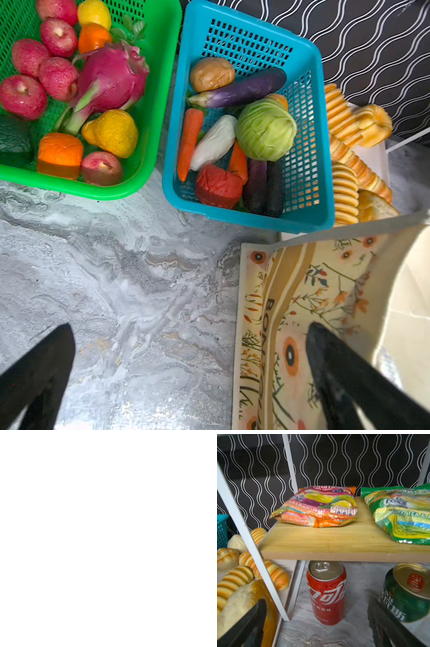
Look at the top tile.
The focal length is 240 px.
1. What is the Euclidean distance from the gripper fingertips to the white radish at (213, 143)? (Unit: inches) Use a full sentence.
Measured at the fingertips, my distance to the white radish at (213, 143) is 13.4 in.
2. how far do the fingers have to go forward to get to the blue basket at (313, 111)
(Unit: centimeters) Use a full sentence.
The axial distance from the jaws to the blue basket at (313, 111) is 38.3 cm.
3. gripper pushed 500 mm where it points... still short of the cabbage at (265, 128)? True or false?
false
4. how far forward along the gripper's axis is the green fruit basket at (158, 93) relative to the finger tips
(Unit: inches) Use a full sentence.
Measured along the approach axis, the fingertips are short of the green fruit basket at (158, 93) by 12.3 in.
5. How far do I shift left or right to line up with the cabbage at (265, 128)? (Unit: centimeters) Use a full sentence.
To line the gripper up with the cabbage at (265, 128), it needs to move 11.8 cm right.
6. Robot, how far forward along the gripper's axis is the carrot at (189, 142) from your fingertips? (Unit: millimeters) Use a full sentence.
Ignoring sideways offset, the carrot at (189, 142) is ahead of the fingertips along the gripper's axis by 322 mm.
